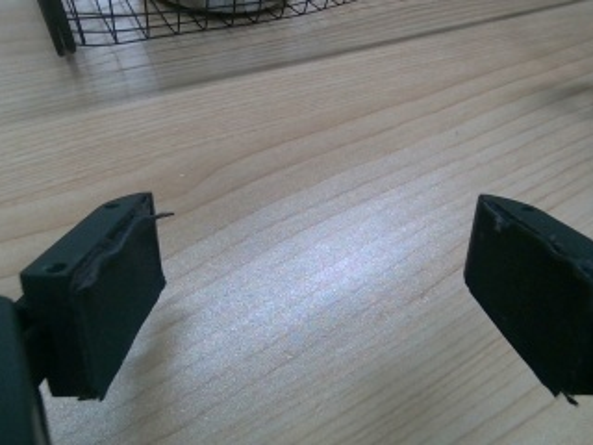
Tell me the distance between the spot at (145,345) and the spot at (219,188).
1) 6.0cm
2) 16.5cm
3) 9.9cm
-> 1
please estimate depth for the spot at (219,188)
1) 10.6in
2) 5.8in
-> 2
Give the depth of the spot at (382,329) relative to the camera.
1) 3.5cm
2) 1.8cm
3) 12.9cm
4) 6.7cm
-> 3
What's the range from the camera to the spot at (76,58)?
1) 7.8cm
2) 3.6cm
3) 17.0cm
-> 3
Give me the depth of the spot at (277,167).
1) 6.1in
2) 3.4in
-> 1
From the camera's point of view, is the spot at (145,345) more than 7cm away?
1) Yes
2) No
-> 1
